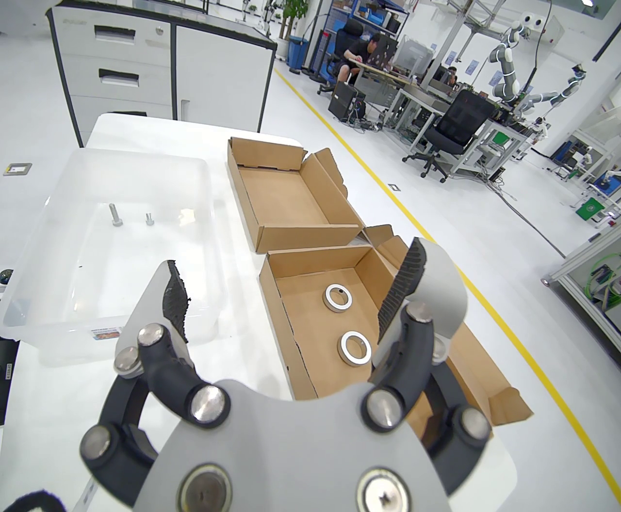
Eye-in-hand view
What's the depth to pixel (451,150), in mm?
2886 millimetres

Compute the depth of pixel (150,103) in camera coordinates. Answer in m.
0.884 metres

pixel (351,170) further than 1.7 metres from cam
Yes

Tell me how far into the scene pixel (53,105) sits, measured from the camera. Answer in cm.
178.5 centimetres

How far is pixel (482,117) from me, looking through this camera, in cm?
273.9 centimetres

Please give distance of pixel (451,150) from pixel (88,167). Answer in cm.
360.2 centimetres

